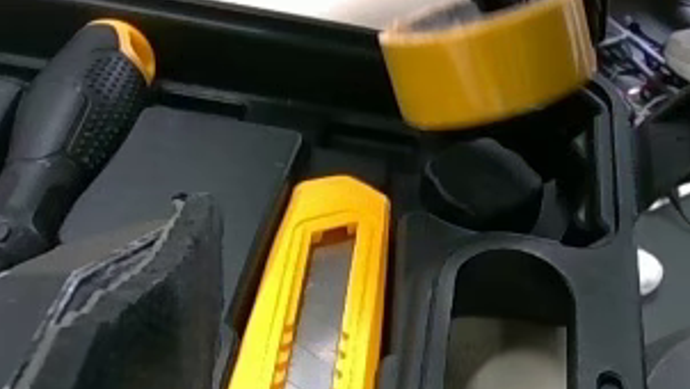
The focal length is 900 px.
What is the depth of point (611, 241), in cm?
20.6
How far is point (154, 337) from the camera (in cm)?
7.5
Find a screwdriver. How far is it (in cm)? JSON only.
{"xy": [81, 104], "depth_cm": 21.0}
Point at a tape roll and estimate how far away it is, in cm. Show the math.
Pixel: (467, 69)
Edge pixels: (393, 85), (588, 36)
Span in the image = √((588 - 393)² + (85 - 36)²) = 201 px
Real span ≈ 4.3 cm
Depth = focal length × real span / span in the image = 900 × 4.3 / 201 = 19.3 cm
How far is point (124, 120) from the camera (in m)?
0.22
